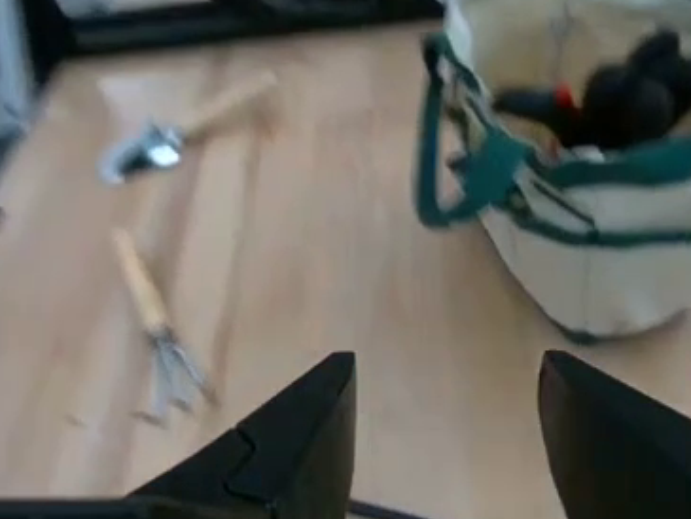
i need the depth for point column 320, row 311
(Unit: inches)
15.7

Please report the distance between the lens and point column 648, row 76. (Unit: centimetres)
27.3

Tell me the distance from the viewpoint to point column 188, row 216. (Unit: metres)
0.476

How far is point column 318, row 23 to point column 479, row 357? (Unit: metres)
0.410

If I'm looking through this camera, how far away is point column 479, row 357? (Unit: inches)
14.1

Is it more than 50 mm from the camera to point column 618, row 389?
yes

